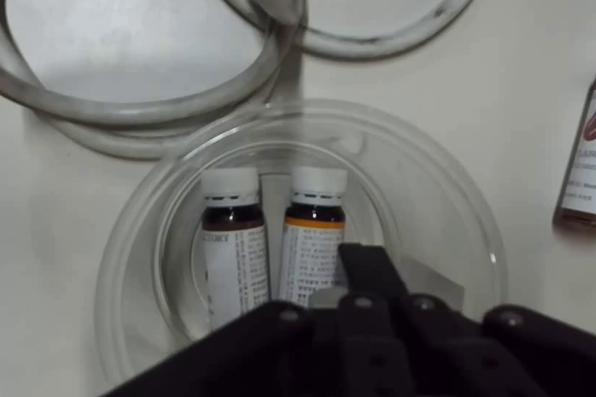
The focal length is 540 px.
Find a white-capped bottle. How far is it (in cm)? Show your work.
Position in the image: (233, 261)
Opposite edges: (204, 250), (266, 245)
Span in the image = √((266 - 204)² + (250 - 245)²) = 62 px
Real span ≈ 2.3 cm
Distance from the camera = focal length × real span / span in the image = 540 × 2.3 / 62 = 20.0 cm
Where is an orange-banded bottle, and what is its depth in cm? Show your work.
Position in the image: (313, 255)
Opposite edges: (283, 233), (343, 239)
Span in the image = √((343 - 283)² + (239 - 233)²) = 60 px
Real span ≈ 2.3 cm
Distance from the camera = focal length × real span / span in the image = 540 × 2.3 / 60 = 20.7 cm
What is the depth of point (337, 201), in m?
0.20
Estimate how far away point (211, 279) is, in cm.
20.1
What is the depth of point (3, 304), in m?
0.21
